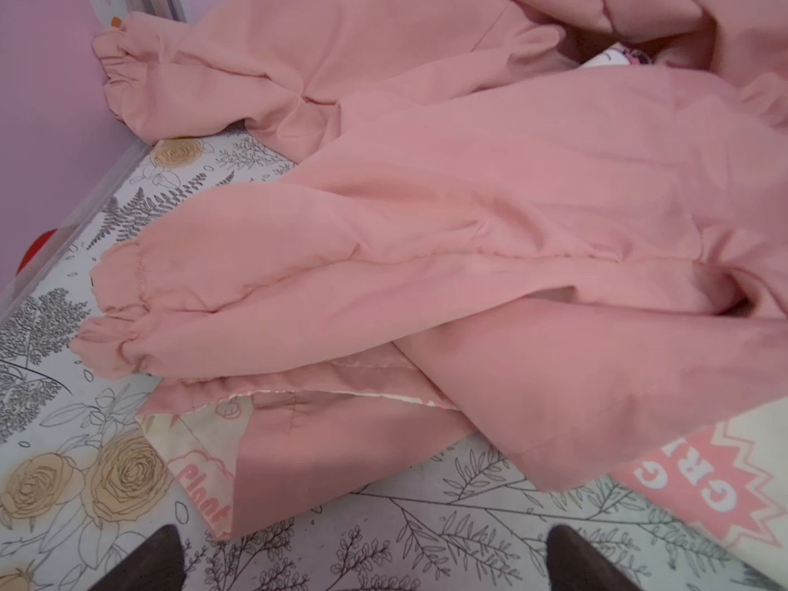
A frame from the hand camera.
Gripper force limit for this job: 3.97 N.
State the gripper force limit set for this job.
3.97 N
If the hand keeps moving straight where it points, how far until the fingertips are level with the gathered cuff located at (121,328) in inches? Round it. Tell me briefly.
3 inches from the fingertips.
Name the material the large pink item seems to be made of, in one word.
Fabric
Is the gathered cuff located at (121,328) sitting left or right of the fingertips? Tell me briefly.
Easy: left.
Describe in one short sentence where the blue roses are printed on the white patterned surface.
The roses printed on the surface are tan, not blue.
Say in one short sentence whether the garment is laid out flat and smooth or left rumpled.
The garment is rumpled, with loose folds and creases.
